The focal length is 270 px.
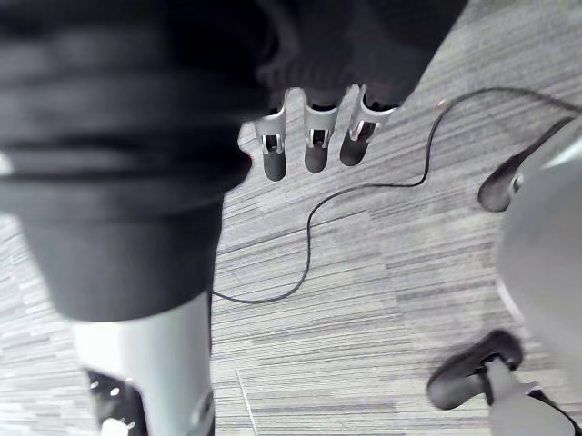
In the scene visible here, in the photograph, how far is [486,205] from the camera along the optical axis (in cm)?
48.9

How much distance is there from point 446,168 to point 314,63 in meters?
0.534

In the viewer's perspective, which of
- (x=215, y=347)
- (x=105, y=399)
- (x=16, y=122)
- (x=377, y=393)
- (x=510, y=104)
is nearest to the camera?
(x=16, y=122)

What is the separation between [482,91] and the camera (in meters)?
0.482

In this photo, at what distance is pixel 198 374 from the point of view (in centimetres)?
7.3

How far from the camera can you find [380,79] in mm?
84

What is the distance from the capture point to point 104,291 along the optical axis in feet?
0.191

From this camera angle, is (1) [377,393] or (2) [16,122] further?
(1) [377,393]

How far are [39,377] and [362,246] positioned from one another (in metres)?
1.611

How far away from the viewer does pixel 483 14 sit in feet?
1.545

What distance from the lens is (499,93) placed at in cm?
47.2

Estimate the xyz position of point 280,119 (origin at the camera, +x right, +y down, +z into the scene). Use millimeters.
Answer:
(-2, -55, 139)

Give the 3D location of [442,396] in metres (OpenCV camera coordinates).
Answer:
(0.310, 0.330, 0.540)

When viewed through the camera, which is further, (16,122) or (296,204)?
(296,204)

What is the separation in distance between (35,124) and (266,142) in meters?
0.125

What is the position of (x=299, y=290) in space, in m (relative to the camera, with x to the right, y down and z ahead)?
(0.036, 0.148, 0.659)

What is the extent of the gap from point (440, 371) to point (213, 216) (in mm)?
655

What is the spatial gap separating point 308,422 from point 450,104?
77.6cm

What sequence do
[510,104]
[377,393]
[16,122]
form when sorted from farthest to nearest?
[377,393] → [510,104] → [16,122]

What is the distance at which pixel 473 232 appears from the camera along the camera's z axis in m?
0.505

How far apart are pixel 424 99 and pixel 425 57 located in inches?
20.74

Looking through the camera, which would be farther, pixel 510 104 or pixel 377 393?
pixel 377 393

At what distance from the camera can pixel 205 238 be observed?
0.218 ft
